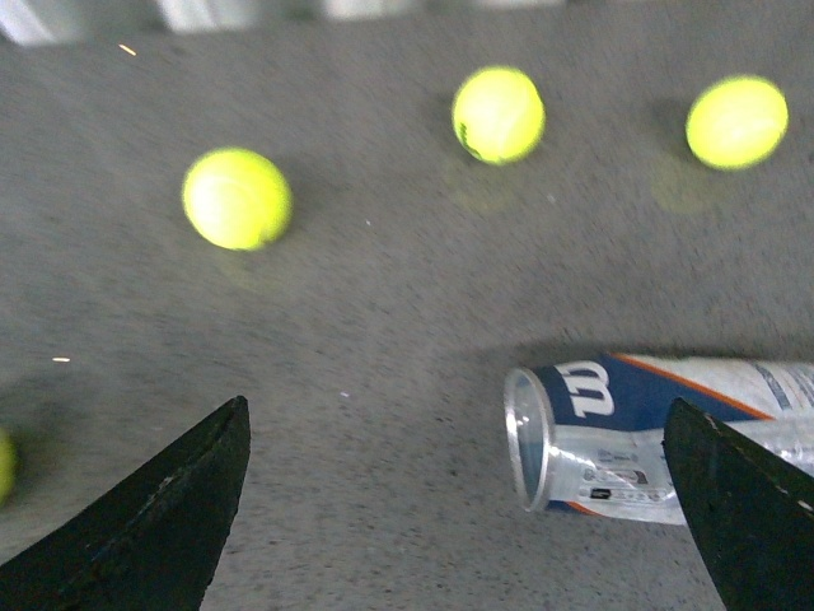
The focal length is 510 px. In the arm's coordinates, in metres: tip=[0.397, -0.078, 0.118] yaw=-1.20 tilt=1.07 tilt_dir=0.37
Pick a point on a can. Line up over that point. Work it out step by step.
Can: at (586, 420)
Going straight down, the gripper lands at: (410, 550)
Offset right in the image: about 0.081 m
Offset up in the image: about 0.049 m
Image right, in the arm's axes = (cos(yaw), sin(yaw)) = (cos(-1.20), sin(-1.20)) = (0.362, -0.932)
Image up, in the arm's axes = (-sin(yaw), cos(yaw)) = (0.932, 0.362)
Move = offset right * image right + offset up * image up = 0.081 * (0.362, -0.932) + 0.049 * (0.932, 0.362) = (0.075, -0.058) m
Goal = tip + move = (0.397, -0.078) + (0.075, -0.058) = (0.472, -0.136) m
Distance to move = sqrt(0.075^2 + (-0.058)^2) = 0.095 m
Lined up before moving (within 0.02 m)? 0.095 >= 0.02, so no
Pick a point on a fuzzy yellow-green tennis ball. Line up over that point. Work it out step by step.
Fuzzy yellow-green tennis ball: at (499, 111)
Going straight down, the gripper lands at: (410, 550)
Offset right in the image: about 0.059 m
Offset up in the image: about 0.278 m
Image right, in the arm's axes = (cos(yaw), sin(yaw)) = (cos(-1.20), sin(-1.20)) = (0.362, -0.932)
Image up, in the arm's axes = (-sin(yaw), cos(yaw)) = (0.932, 0.362)
Move = offset right * image right + offset up * image up = 0.059 * (0.362, -0.932) + 0.278 * (0.932, 0.362) = (0.280, 0.046) m
Goal = tip + move = (0.397, -0.078) + (0.280, 0.046) = (0.677, -0.032) m
Distance to move = sqrt(0.280^2 + 0.046^2) = 0.284 m
Lined up before moving (within 0.02 m)? 0.284 >= 0.02, so no
